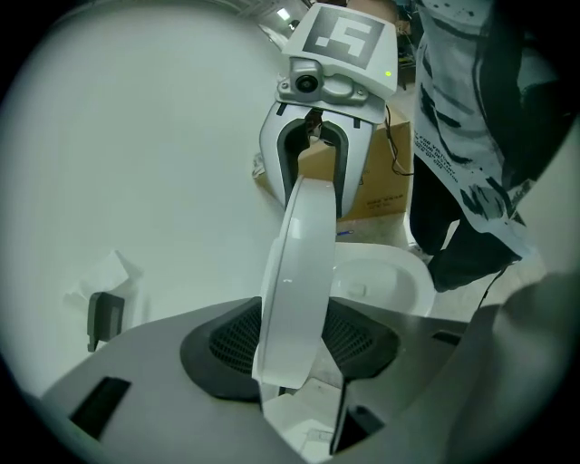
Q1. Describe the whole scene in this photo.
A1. A wide-angle view looks past a gripper's dark ribbed finger pads, which hold a white rounded object over a pale surface. A second white gripper with a camera and a patterned marker faces it from the far side. A cardboard box, a white round dish and a person in patterned clothing are also in view.

Q2. Is it the point at (x=304, y=271) or the point at (x=339, y=173) that's farther from the camera?
A2. point at (x=339, y=173)

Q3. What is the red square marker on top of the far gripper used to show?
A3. The square marker on the far gripper isn't red; it has a grey and white blocky pattern.

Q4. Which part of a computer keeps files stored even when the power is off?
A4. The storage drive, such as an SSD

Q5. From the camera, how far is the point at (x=236, y=298) in meters? Just the number.
A5. 0.603

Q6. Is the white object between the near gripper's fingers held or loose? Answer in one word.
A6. Held

